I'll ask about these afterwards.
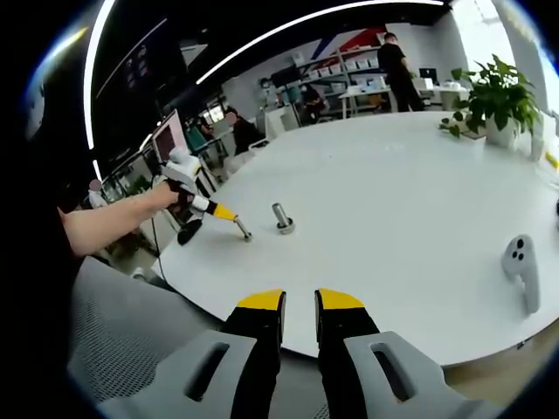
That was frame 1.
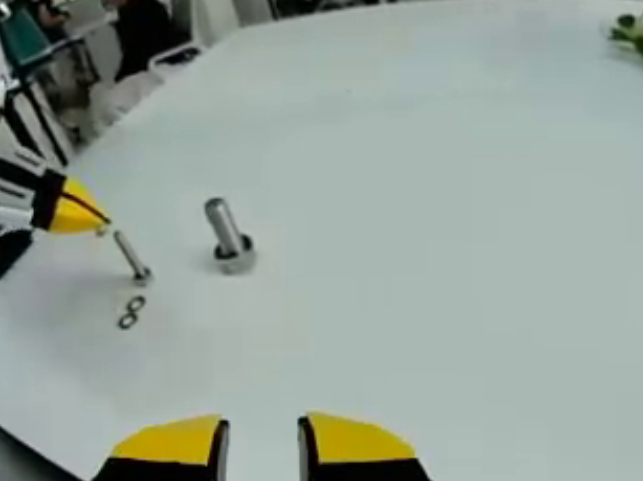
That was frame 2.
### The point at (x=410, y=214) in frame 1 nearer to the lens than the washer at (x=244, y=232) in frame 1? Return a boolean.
true

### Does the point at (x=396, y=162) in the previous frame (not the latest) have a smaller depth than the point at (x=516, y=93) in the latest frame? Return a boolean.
true

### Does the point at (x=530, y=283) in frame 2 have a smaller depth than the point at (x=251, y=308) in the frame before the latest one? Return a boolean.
false

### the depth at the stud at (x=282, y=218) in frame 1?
about 0.376m

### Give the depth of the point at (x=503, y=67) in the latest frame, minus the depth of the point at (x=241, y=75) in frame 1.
-3.913m

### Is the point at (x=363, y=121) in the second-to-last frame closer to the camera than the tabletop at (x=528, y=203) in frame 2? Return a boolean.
false

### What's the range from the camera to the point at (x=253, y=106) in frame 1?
about 4.990m

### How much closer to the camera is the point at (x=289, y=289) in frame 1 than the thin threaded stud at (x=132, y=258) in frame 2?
0.113m

